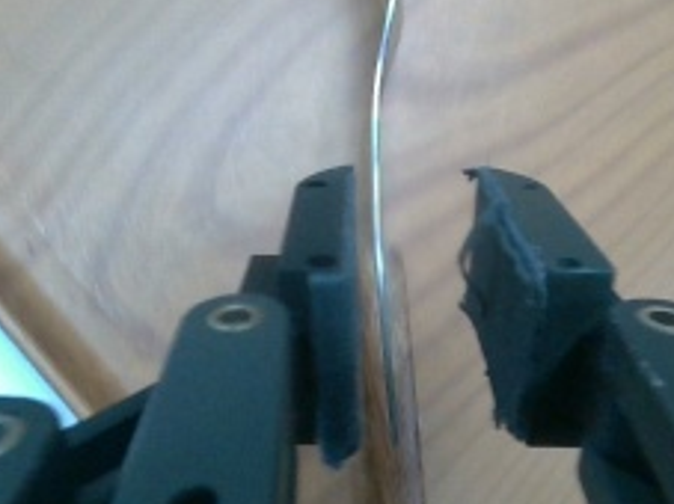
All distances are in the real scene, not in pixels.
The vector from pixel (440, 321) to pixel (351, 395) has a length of 0.07 m.
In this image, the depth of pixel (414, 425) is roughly 0.14 m.
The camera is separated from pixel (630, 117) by 0.17 m.
